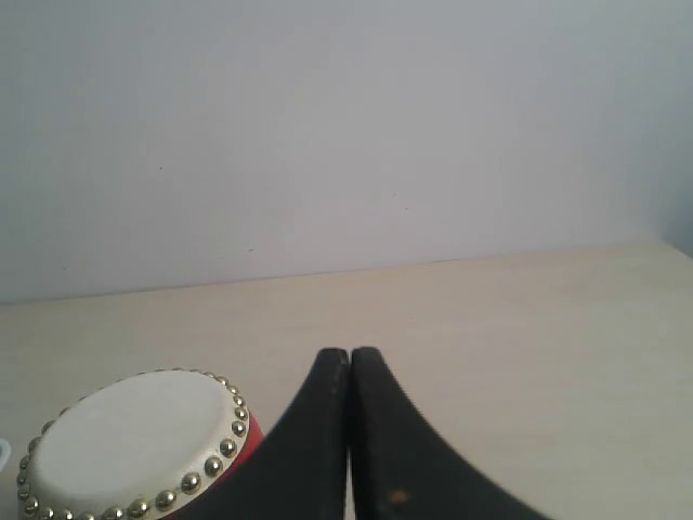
Point 244,325 appears at a camera distance of 555 mm.
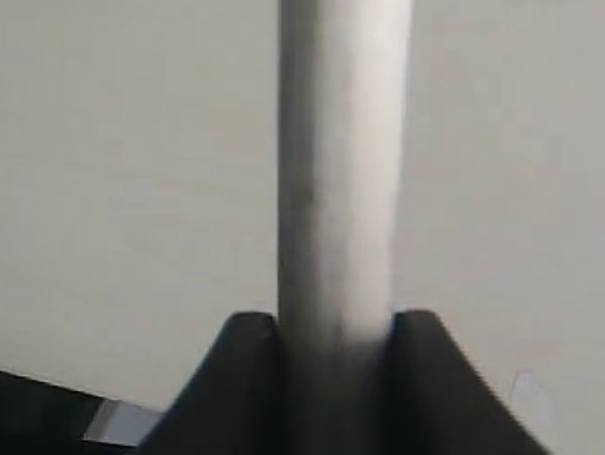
Point 31,313 appears at a camera distance of 277 mm.
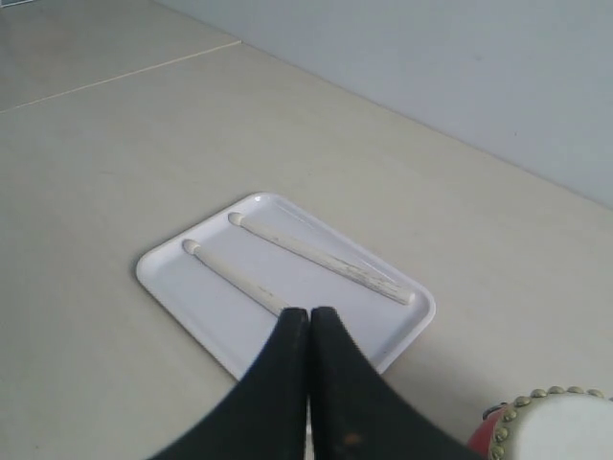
Point 483,120 appears at a camera distance of 626 mm.
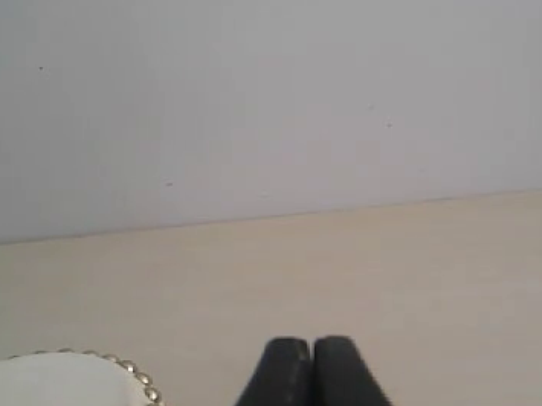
Point 150,306 appears at a camera distance of 543 mm.
